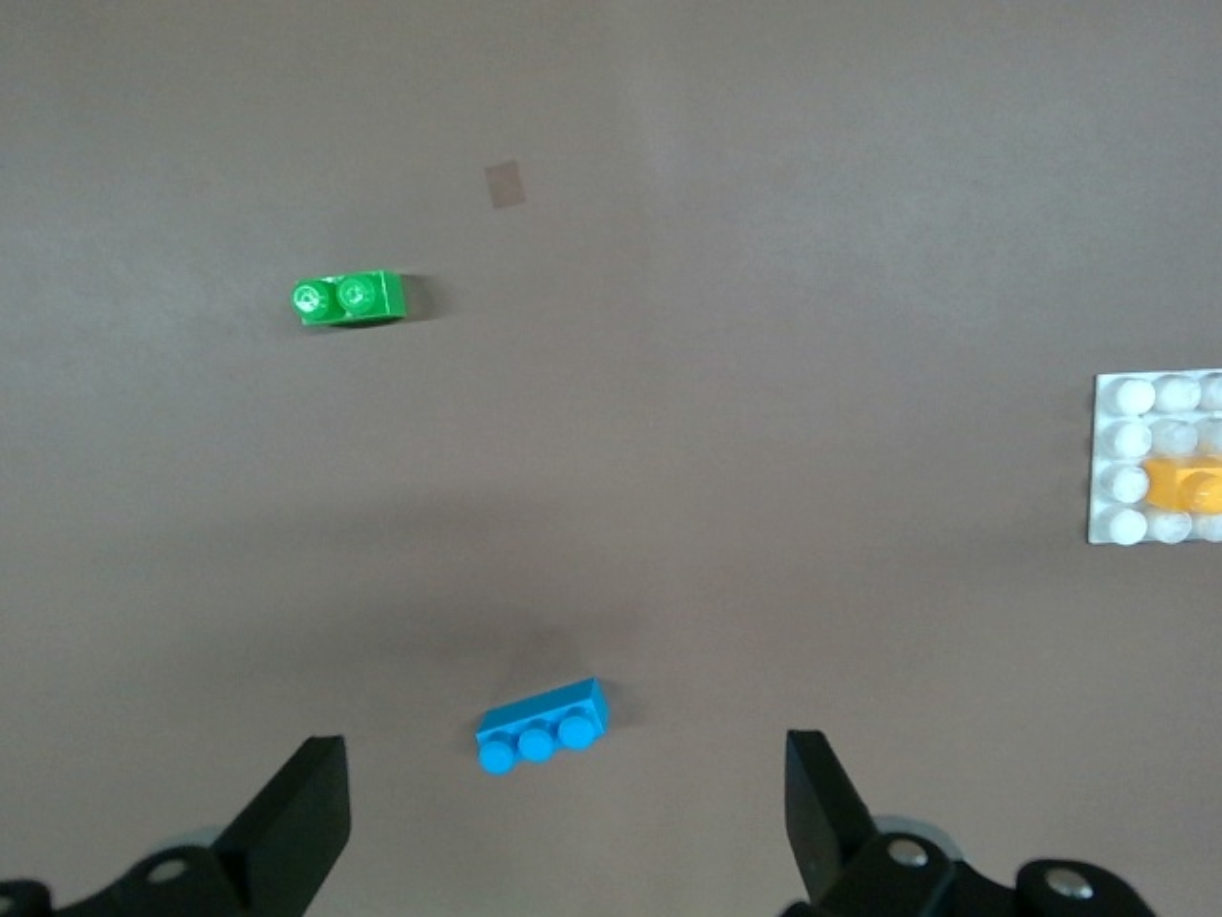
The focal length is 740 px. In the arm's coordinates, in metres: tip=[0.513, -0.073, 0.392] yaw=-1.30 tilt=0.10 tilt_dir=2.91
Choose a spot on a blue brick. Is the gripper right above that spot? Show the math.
Blue brick: at (545, 725)
Spot straight below the gripper: (629, 454)
Offset right in the picture ≈ -0.066 m
Offset up in the picture ≈ -0.197 m
Picture right, in the arm's axes = (cos(yaw), sin(yaw)) = (cos(-1.30), sin(-1.30)) = (0.267, -0.964)
Picture up, in the arm's axes = (-sin(yaw), cos(yaw)) = (0.964, 0.267)
Move = offset right × picture right + offset up × picture up = -0.066 × (0.267, -0.964) + (-0.197) × (0.964, 0.267) = (-0.208, 0.011) m
Goal = tip + move = (0.513, -0.073) + (-0.208, 0.011) = (0.305, -0.062) m
Length of the move = √((-0.208)² + 0.011²) = 0.208 m
Lined up (within 0.02 m)? 0.208 ≥ 0.02, so no
